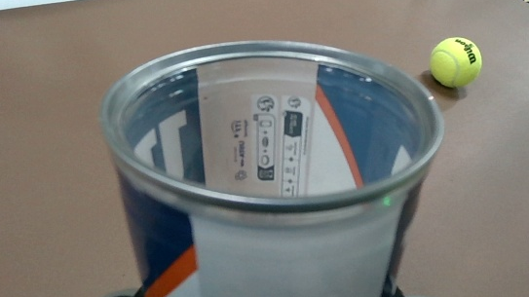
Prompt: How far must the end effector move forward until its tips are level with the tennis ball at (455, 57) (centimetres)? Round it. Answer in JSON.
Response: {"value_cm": 34}

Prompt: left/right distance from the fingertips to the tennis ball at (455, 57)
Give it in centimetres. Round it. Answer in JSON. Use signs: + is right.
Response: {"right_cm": 21}

